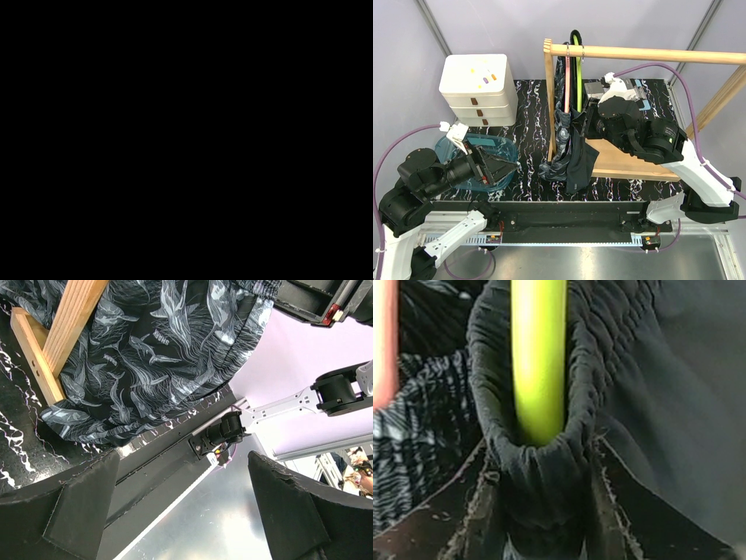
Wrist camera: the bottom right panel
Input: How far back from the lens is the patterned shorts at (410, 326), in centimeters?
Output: 13.8 cm
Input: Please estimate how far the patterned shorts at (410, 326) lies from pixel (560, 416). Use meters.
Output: 0.044 m
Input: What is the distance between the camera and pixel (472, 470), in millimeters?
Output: 118 mm
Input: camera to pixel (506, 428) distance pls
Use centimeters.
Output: 12.8 cm
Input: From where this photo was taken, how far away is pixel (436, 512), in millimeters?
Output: 96 mm
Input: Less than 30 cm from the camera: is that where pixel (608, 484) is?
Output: yes
